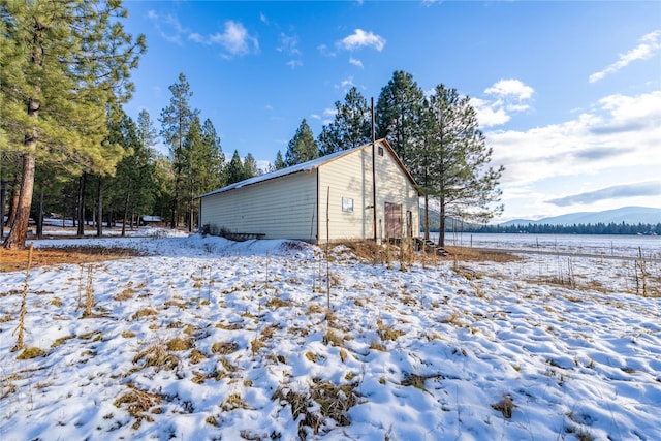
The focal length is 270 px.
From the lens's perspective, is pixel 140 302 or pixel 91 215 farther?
pixel 91 215

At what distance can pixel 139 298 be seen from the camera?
4.60 metres

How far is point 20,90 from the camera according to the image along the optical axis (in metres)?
7.95

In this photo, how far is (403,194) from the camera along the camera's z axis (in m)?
17.2

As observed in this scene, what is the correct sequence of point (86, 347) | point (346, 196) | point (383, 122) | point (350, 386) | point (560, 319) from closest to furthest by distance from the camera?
point (350, 386), point (86, 347), point (560, 319), point (346, 196), point (383, 122)

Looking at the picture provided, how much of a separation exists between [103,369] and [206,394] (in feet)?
3.89

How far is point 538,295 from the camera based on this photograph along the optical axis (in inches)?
236

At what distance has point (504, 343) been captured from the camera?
344 centimetres

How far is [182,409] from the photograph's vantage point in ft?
7.26

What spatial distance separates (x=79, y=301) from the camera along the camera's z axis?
14.2 feet

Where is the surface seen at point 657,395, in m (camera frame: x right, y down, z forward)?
(2.83, 1.51, 2.37)

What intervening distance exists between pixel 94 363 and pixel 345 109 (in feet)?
85.1

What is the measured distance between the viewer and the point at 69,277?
5789 mm

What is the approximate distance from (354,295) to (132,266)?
613 cm

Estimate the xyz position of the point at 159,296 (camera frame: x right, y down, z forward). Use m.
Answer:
(-2.97, 1.33, 4.75)

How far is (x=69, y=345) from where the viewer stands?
3115 mm

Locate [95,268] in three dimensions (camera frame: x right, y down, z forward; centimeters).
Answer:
(-601, 122, 700)

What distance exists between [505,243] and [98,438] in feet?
143

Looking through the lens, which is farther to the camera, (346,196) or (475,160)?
(475,160)

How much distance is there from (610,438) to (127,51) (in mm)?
14279

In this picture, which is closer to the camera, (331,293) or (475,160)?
(331,293)

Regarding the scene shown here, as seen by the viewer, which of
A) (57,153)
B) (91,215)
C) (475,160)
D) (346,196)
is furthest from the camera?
(91,215)

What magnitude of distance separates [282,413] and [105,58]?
41.5 ft
